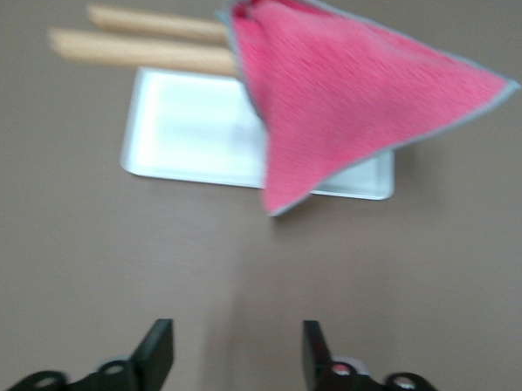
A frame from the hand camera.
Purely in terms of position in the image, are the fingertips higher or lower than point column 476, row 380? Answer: Higher.
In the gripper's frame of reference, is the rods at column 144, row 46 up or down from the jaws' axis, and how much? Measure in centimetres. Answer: 14.6cm up.
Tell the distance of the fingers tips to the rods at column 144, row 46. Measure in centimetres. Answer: 15.7cm.
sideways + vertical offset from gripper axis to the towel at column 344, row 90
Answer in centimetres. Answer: 5.7cm right and 12.4cm up.
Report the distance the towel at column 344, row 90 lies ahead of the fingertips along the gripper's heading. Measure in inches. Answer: 1.3in.
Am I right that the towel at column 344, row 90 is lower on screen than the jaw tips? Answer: No.
